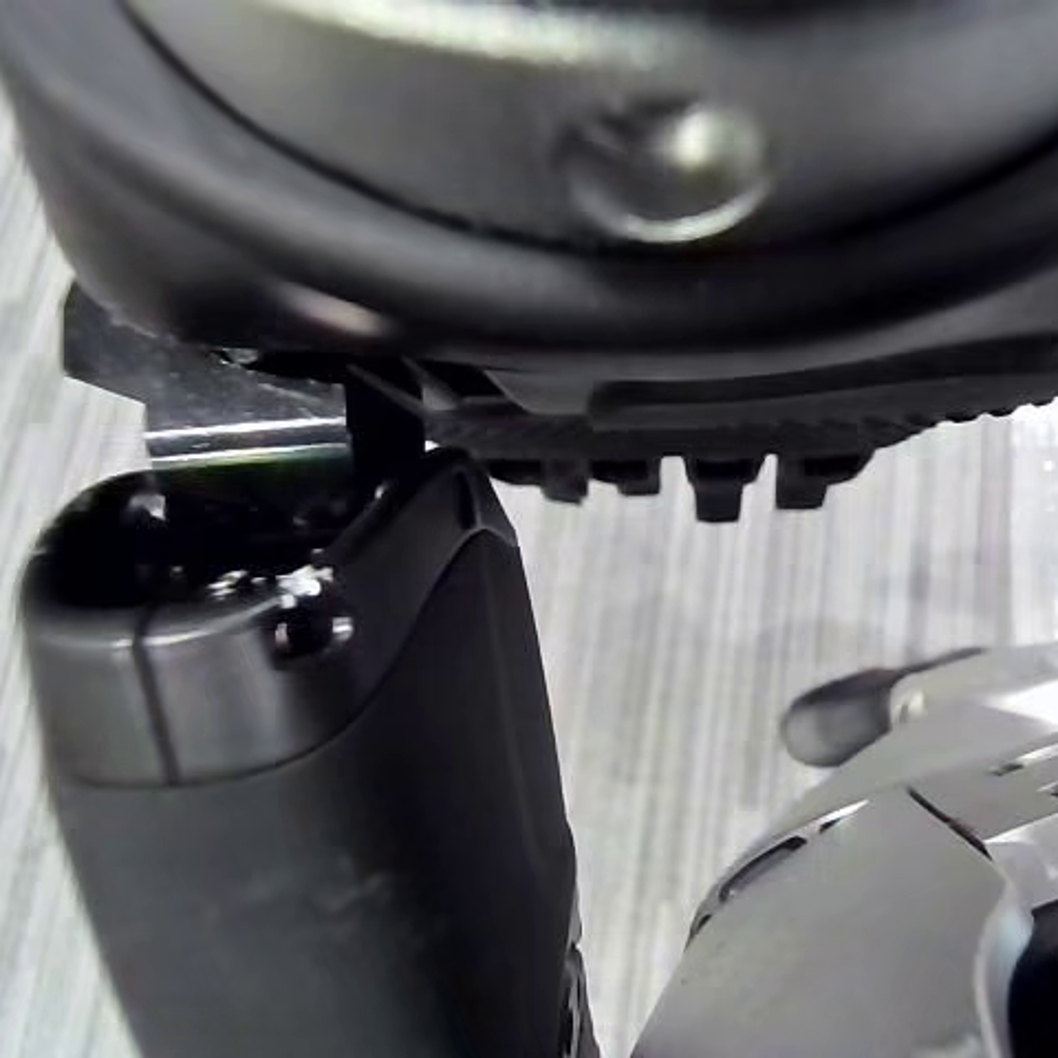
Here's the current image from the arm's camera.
1. Tell me how long the round recessed screw at (664, 175) is, end to end.
0.015 m
